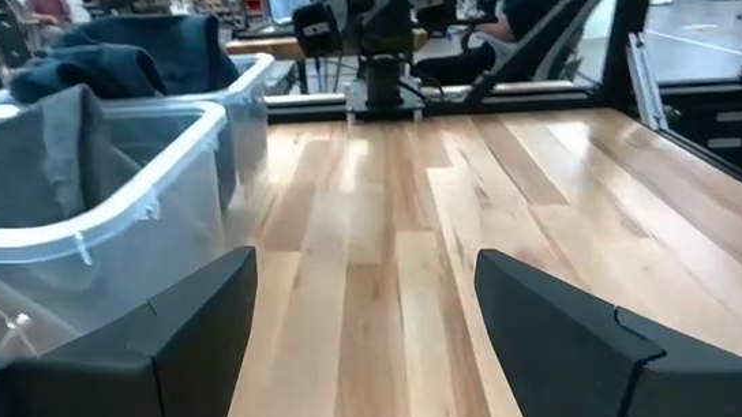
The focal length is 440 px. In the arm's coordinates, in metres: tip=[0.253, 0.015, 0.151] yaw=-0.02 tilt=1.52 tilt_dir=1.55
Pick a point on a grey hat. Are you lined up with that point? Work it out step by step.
Grey hat: pixel (45, 150)
Going straight down, the gripper lands: below the image
Gap right in the image ≈ -0.216 m
Gap up in the image ≈ 0.204 m
Image right, in the arm's axes = (cos(yaw), sin(yaw)) = (cos(-0.02), sin(-0.02)) = (1.000, -0.020)
Image up, in the arm's axes = (-sin(yaw), cos(yaw)) = (0.020, 1.000)
Move = gap right × image right + gap up × image up = -0.216 × (1.000, -0.020) + 0.204 × (0.020, 1.000) = (-0.212, 0.208) m
New position = tip + move = (0.253, 0.015) + (-0.212, 0.208) = (0.041, 0.223) m
Length of the move = √((-0.212)² + 0.208²) = 0.297 m
Lined up (within 0.02 m)? 0.297 ≥ 0.02, so no
